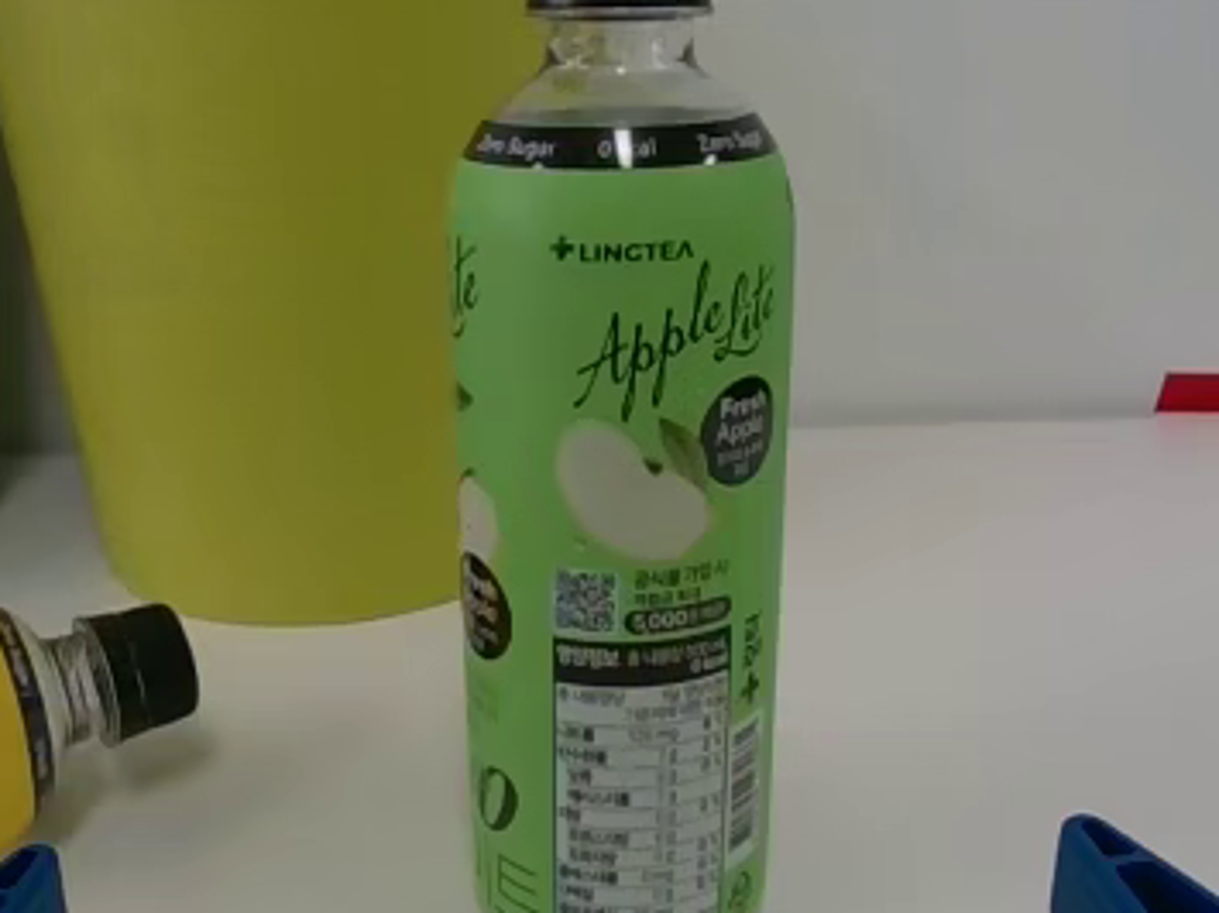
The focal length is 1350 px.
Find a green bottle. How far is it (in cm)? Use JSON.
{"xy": [619, 276], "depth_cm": 21.9}
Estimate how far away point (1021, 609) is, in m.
0.43
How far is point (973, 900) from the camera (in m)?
0.30
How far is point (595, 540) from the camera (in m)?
0.24
